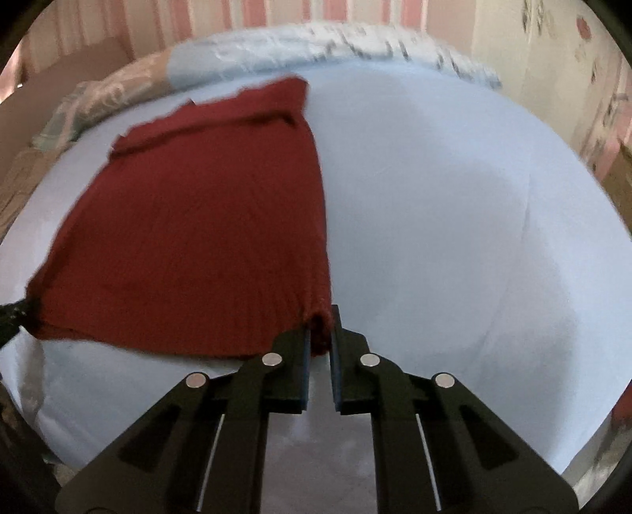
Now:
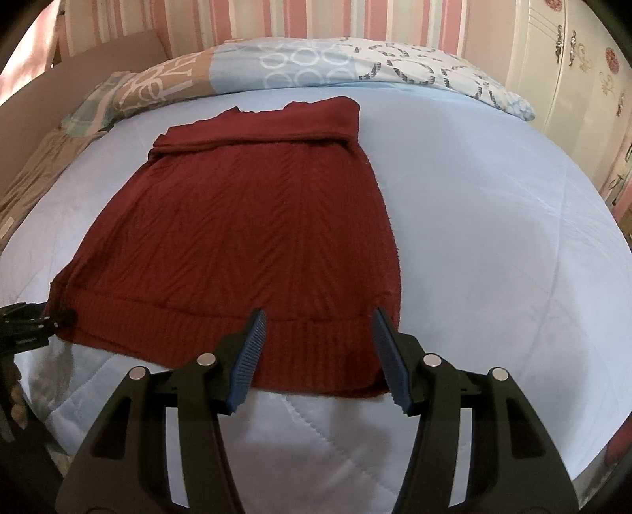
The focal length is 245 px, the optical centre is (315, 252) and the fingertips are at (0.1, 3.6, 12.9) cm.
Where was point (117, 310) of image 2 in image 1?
[79, 301]
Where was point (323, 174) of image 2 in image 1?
[265, 149]
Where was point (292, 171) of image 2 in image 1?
[237, 151]
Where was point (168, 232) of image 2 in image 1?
[119, 222]
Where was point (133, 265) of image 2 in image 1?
[91, 258]
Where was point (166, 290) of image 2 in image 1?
[117, 275]
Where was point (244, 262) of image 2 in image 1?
[192, 240]
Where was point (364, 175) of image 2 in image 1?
[305, 145]
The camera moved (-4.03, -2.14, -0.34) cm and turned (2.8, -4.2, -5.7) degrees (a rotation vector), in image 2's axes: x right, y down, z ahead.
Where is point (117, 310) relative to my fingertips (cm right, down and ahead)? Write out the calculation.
Match in image 1: (79, 301)
Lens distortion: too large to triangulate
Depth by eye ≈ 17.7 cm
Right of the camera ≈ -19.6 cm
Down from the camera ≈ 5.7 cm
From the fingertips = (right, down, depth) − fingertips = (-19.6, 5.7, 17.7) − (0.1, 3.6, 12.9) = (-19.7, 2.1, 4.8) cm
Between the fingers? no
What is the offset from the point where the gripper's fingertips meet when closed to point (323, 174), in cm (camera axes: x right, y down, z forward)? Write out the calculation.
Match in image 1: (265, 149)
Lens distortion: too large to triangulate
Depth by eye ≈ 29.4 cm
Right of the camera ≈ 0.9 cm
Down from the camera ≈ -9.8 cm
From the fingertips = (right, down, depth) − fingertips = (0.9, -9.8, 29.4) − (0.1, 3.6, 12.9) = (0.8, -13.4, 16.5) cm
Between the fingers? no
